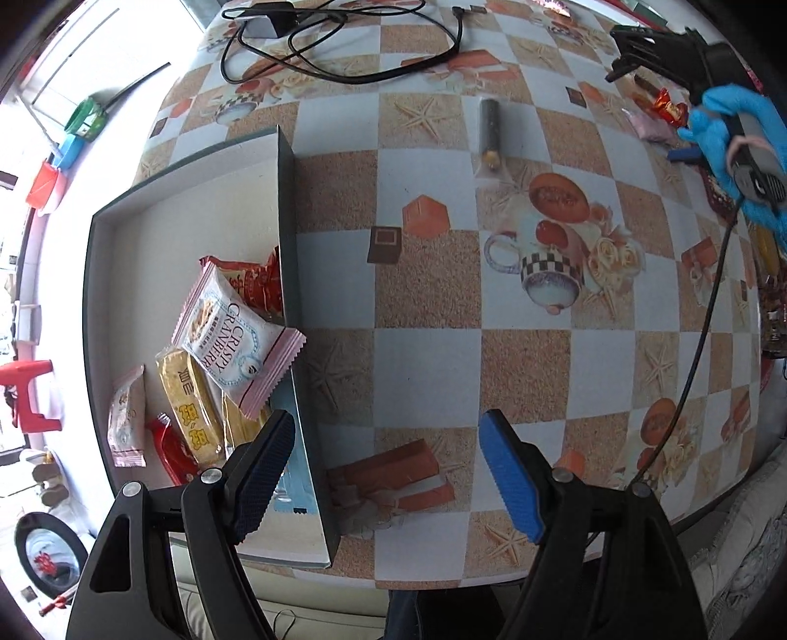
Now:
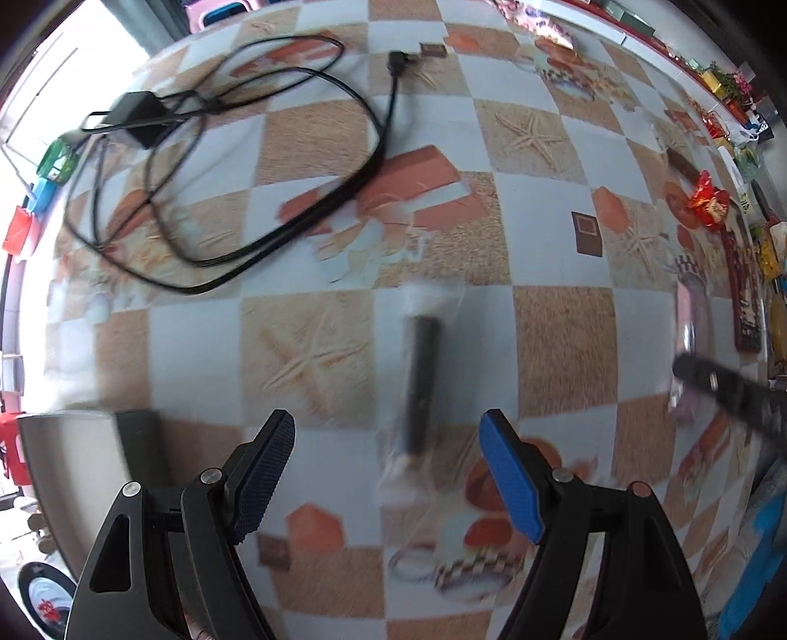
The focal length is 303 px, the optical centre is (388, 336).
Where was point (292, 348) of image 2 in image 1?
[415, 113]
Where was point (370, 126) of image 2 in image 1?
[448, 38]
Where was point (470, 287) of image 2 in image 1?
[512, 103]
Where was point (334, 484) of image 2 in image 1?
[441, 182]
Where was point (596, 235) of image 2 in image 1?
[582, 100]
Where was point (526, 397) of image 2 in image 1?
[552, 154]
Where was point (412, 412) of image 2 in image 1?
[489, 142]
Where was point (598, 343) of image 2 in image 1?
[591, 145]
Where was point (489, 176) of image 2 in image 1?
[517, 66]
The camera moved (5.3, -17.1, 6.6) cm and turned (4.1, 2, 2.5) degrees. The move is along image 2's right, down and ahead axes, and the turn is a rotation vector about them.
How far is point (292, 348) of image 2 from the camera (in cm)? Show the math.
Same point in image 1: (415, 113)
Lens distortion: too large to triangulate
Depth by eye ≈ 14.2 cm
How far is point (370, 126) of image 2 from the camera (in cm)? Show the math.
Same point in image 1: (448, 38)
Lens distortion: too large to triangulate
Depth by eye ≈ 15.2 cm
